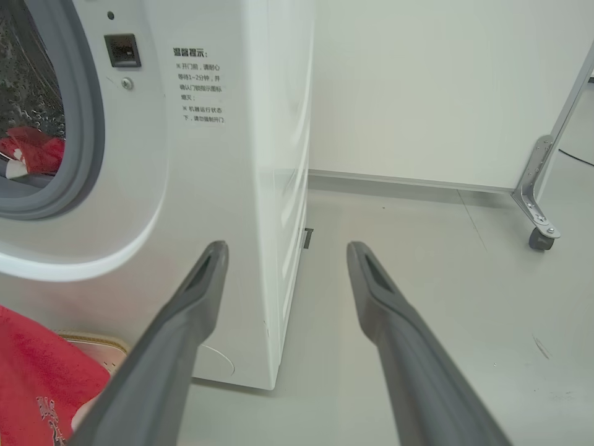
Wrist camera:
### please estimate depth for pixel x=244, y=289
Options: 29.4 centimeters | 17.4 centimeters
29.4 centimeters

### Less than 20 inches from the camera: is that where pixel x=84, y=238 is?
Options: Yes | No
Yes

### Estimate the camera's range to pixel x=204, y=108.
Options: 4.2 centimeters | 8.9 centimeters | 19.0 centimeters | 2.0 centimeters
19.0 centimeters

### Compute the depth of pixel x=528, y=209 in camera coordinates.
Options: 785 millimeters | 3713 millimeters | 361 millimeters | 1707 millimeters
785 millimeters

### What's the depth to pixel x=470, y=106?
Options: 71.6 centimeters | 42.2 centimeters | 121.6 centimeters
71.6 centimeters

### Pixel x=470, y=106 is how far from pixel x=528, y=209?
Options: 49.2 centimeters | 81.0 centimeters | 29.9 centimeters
29.9 centimeters

